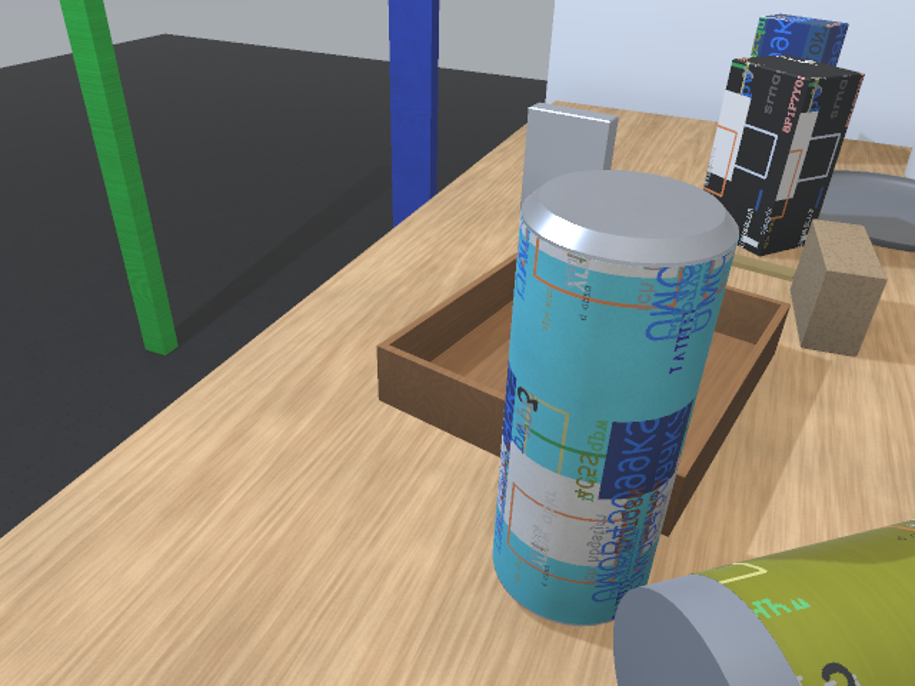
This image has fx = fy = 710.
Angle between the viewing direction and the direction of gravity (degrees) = 57
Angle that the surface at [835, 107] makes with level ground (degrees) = 90
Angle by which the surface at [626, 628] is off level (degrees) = 90
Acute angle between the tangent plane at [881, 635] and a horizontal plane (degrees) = 13
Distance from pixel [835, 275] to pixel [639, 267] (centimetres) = 24
